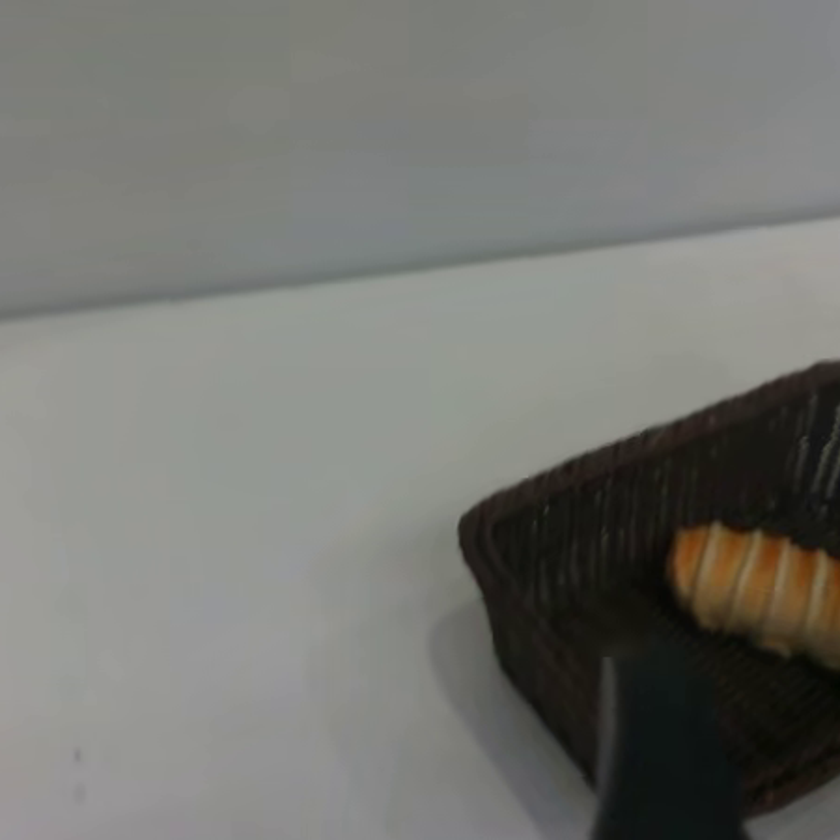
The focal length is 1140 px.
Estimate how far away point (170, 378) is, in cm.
77.6
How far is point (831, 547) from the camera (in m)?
0.683
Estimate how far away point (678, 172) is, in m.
0.845
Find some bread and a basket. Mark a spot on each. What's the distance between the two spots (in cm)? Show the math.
Bread: pixel (811, 602), depth ≈ 60.3 cm
Basket: pixel (531, 654), depth ≈ 54.4 cm
Offset in the image plane ≈ 15.3 cm
Depth offset = 60.3 - 54.4 = 5.9 cm
Total distance = √(offset in the image plane² + depth offset²) = √(15.3² + 5.9²) = 16.4 cm
